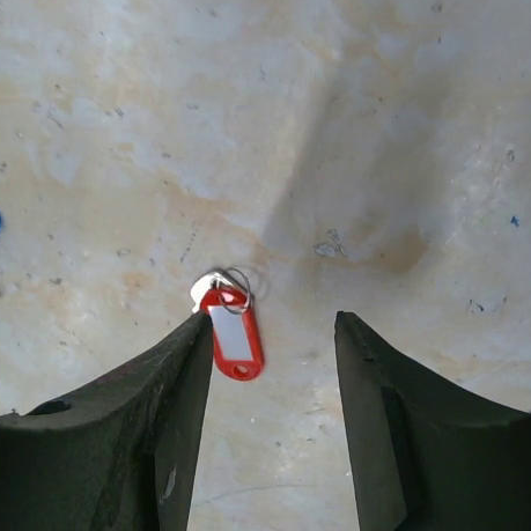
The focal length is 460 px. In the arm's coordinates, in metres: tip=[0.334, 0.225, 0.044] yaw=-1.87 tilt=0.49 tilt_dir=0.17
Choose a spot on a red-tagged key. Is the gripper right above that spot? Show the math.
Red-tagged key: at (237, 346)
Going straight down, the gripper lands at: (296, 276)
Offset right in the image ≈ -0.025 m
Offset up in the image ≈ -0.037 m
Image right, in the arm's axes = (cos(yaw), sin(yaw)) = (cos(-1.87), sin(-1.87)) = (-0.295, -0.956)
Image up, in the arm's axes = (-sin(yaw), cos(yaw)) = (0.956, -0.295)
Move = offset right * image right + offset up * image up = -0.025 * (-0.295, -0.956) + (-0.037) * (0.956, -0.295) = (-0.028, 0.035) m
Target = tip + move = (0.334, 0.225) + (-0.028, 0.035) = (0.306, 0.260) m
Length of the move = sqrt((-0.028)^2 + 0.035^2) = 0.045 m
Lined up (within 0.02 m)? 0.045 >= 0.02, so no
